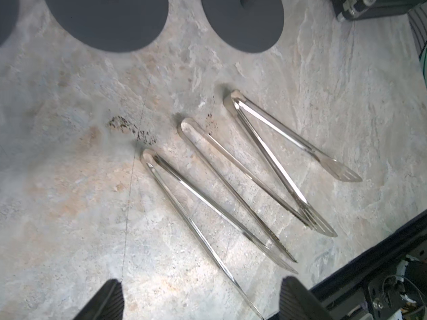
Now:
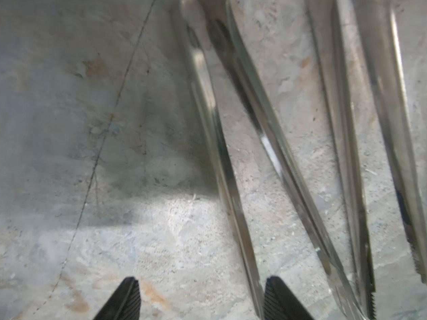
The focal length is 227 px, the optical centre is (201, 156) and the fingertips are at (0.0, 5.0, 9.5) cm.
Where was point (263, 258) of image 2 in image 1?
[216, 245]
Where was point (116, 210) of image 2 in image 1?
[139, 241]
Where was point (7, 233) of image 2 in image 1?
[95, 269]
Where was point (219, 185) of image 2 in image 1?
[179, 214]
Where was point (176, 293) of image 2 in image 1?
[180, 281]
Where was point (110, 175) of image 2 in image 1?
[133, 225]
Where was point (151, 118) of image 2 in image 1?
[143, 196]
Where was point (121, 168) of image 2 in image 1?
[137, 221]
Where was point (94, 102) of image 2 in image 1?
[121, 198]
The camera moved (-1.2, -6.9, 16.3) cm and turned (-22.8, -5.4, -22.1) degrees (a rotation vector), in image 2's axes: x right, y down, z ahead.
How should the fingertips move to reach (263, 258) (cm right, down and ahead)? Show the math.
In image 1: (216, 245)
Lens distortion: small
Without the rotation = (216, 245) rotated by (22.8, 5.4, 22.1) degrees = (220, 156)
Parallax in y = 156 - 258 = -102 px
Pixels from centre = 156 - 156 = 0 px
Depth = (focal length * move down - pixels from centre * move ahead) / parallax = (227 * (-6.9) - 0 * 16.3) / (-102) = (-1566.3 - 0) / (-102) = -1566.3 / (-102) = 15.4 cm
Right of the camera: about 4.2 cm
Down from the camera: about 6.5 cm
Offset = (right, down, depth) - fingertips = (4.2, 6.5, 15.4) - (0.0, 5.0, 9.5) = (4.2, 1.5, 5.9) cm
Between the fingers? no
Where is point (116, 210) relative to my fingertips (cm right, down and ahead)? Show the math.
In image 1: (139, 241)
Lens distortion: small
Without the rotation = (139, 241) rotated by (22.8, 5.4, 22.1) degrees = (155, 125)
Parallax in y = 125 - 210 = -85 px
Pixels from centre = 125 - 156 = -31 px
Depth = (focal length * move down - pixels from centre * move ahead) / parallax = (227 * (-6.9) - (-31) * 16.3) / (-85) = (-1566.3 - (-505.3)) / (-85) = -1061 / (-85) = 12.5 cm
Right of the camera: about -4.7 cm
Down from the camera: about 2.8 cm
Offset = (right, down, depth) - fingertips = (-4.7, 2.8, 12.5) - (0.0, 5.0, 9.5) = (-4.7, -2.2, 3.0) cm
Between the fingers? no
